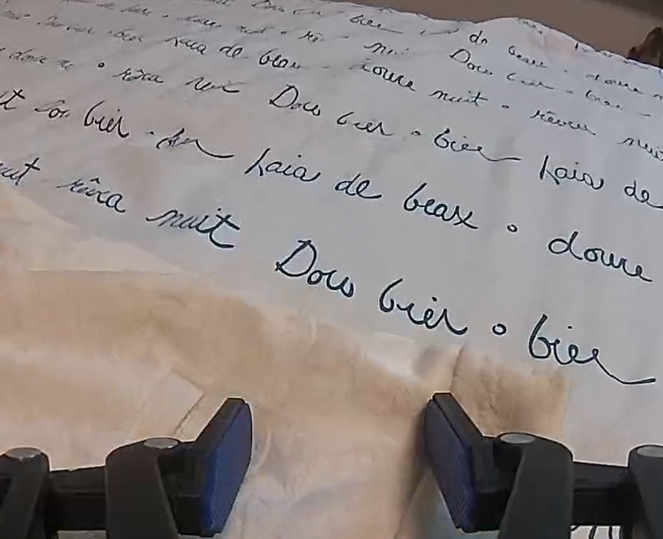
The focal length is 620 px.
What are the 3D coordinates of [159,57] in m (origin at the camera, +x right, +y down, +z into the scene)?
(-0.130, -0.160, 0.441)

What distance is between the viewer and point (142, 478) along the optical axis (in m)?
0.084

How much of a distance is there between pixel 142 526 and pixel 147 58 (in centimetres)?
43.1

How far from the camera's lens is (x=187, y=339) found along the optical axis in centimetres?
15.7

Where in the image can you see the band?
[514,393]

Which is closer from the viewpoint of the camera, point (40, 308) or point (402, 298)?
point (40, 308)

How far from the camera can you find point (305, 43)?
18.21 inches

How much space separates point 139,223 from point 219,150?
0.247ft

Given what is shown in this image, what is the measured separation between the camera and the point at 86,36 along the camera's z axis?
482 millimetres

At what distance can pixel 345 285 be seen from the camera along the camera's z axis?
24.7 cm

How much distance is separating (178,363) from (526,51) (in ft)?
1.381

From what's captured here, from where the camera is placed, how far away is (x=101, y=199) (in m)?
0.291

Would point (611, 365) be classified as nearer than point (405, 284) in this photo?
Yes

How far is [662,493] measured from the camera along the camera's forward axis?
0.074m

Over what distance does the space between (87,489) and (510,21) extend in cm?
53.1

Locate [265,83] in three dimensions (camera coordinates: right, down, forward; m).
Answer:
(-0.044, -0.123, 0.401)

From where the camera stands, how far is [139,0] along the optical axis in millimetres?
566
